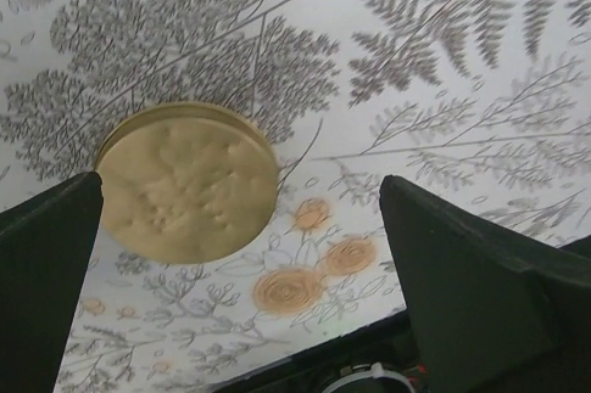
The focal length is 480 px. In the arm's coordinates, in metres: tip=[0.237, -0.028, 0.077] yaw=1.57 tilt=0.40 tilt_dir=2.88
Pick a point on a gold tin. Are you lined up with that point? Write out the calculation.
Gold tin: pixel (188, 170)
Where the gripper would land: (226, 101)
Offset right in the image ≈ -0.018 m
Offset up in the image ≈ -0.027 m
Image right, in the arm's axes = (cos(yaw), sin(yaw)) = (cos(1.57), sin(1.57)) = (0.001, 1.000)
Image up, in the arm's axes = (-sin(yaw), cos(yaw)) = (-1.000, 0.001)
Move = offset right × image right + offset up × image up = -0.018 × (0.001, 1.000) + (-0.027) × (-1.000, 0.001) = (0.027, -0.018) m
Target = tip + move = (0.237, -0.028) + (0.027, -0.018) = (0.264, -0.046) m
Distance to move = √(0.027² + (-0.018)²) = 0.032 m
Lined up (within 0.02 m)? 0.032 ≥ 0.02, so no
